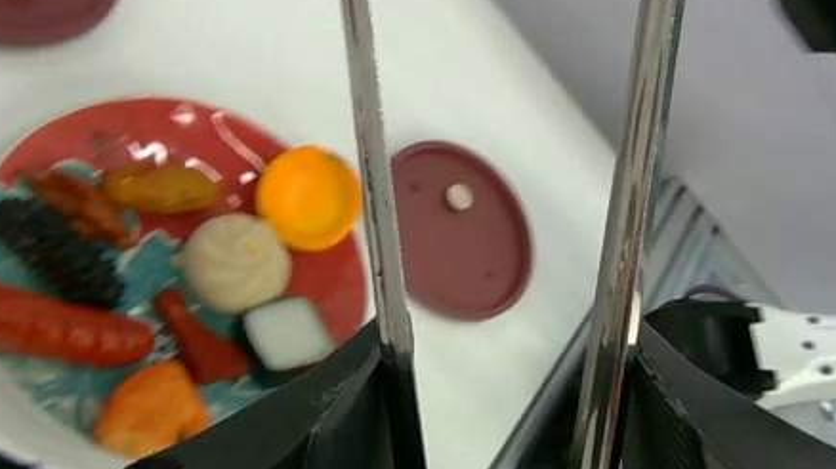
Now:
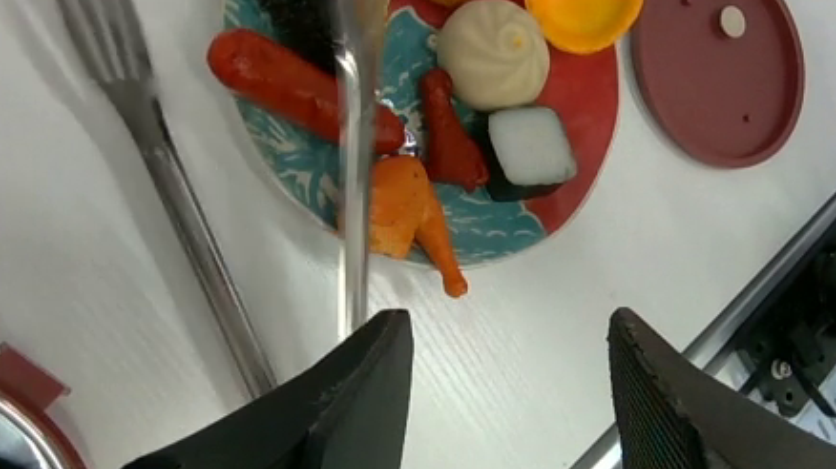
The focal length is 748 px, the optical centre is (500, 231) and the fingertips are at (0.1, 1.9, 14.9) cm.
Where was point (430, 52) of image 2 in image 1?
[175, 271]
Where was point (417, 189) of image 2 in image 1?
[175, 392]
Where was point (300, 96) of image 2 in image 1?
[47, 330]
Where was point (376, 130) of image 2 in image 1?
[131, 346]
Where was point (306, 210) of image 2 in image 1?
[68, 434]
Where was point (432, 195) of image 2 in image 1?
[192, 395]
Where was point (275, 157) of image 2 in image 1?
[35, 389]
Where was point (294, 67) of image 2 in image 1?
[38, 305]
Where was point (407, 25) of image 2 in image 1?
[157, 248]
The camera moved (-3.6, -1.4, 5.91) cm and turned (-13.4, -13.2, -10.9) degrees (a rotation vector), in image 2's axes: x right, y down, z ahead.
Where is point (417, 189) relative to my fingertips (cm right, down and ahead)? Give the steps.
Same point in image 1: (175, 392)
Lens distortion: small
Without the rotation = (175, 392) rotated by (13.4, 13.2, 10.9) degrees = (361, 167)
Parallax in x = 361 - 417 = -56 px
Pixels from centre = 361 - 500 = -139 px
Depth = (focal length * move right - pixels from centre * move ahead) / parallax = (748 * (-3.6) - (-139) * 5.91) / (-56) = (-2692.8 - (-821.49)) / (-56) = -1871.31 / (-56) = 33.4 cm
Right of the camera = (x - centre x) * depth / focal length = (417 - 500) * 33.4 / 748 = -3.7 cm
Down from the camera = (y - centre y) * depth / focal length = (189 - 231) * 33.4 / 748 = -1.9 cm
From the fingertips = (right, down, depth) - fingertips = (-3.7, -1.9, 33.4) - (0.1, 1.9, 14.9) = (-3.8, -3.8, 18.5) cm
Between the fingers? no
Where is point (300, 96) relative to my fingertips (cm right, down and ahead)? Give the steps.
Same point in image 1: (47, 330)
Lens distortion: small, but there's too little parallax to triangulate reliably
Depth by eye: about 31.6 cm
Right of the camera = (x - centre x) * depth / focal length = (300 - 500) * 31.6 / 748 = -8.4 cm
Down from the camera = (y - centre y) * depth / focal length = (96 - 231) * 31.6 / 748 = -5.7 cm
From the fingertips = (right, down, depth) - fingertips = (-8.4, -5.7, 31.6) - (0.1, 1.9, 14.9) = (-8.5, -7.6, 16.7) cm
Between the fingers? no
